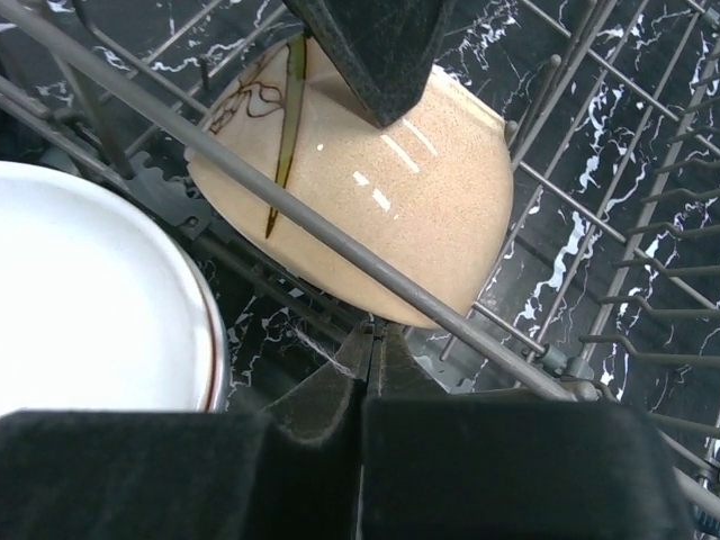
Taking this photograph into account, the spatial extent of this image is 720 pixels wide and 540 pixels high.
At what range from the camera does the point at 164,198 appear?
0.180m

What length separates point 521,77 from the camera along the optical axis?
13.27 inches

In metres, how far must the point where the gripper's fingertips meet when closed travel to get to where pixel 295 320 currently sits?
0.117

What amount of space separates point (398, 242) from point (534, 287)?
0.190 meters

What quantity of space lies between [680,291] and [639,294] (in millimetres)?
36

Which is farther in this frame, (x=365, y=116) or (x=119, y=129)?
(x=119, y=129)

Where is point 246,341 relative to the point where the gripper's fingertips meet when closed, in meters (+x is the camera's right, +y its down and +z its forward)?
(-0.061, 0.017, 0.101)

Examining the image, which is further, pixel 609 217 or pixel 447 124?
pixel 609 217

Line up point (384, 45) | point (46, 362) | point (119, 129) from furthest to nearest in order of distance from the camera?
point (119, 129)
point (46, 362)
point (384, 45)

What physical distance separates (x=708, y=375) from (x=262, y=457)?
36.7 cm

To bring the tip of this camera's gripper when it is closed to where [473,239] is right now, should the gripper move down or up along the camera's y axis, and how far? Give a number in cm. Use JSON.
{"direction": "up", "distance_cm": 2.9}

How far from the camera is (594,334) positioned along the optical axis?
295 mm

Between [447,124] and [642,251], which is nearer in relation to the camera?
[447,124]

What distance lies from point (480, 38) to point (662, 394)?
269 mm

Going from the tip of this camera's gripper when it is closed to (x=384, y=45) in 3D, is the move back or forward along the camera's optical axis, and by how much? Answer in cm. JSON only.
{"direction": "back", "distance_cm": 4.4}

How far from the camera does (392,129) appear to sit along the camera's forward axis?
0.442 feet

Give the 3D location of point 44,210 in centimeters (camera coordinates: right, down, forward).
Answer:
(-8.7, -1.6, 14.2)

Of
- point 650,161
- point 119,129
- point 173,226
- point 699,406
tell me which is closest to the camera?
point 173,226

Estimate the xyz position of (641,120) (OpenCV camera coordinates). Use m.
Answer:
(0.214, -0.113, 0.352)

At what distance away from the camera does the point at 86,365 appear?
0.130 meters

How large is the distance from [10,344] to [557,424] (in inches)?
5.49

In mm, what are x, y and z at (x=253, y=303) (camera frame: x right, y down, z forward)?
(-54, 17, 257)

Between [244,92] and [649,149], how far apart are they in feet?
1.067

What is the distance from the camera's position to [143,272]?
0.140m

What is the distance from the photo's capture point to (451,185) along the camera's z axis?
142 mm

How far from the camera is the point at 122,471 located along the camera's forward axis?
33 mm

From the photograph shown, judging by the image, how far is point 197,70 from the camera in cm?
28.5
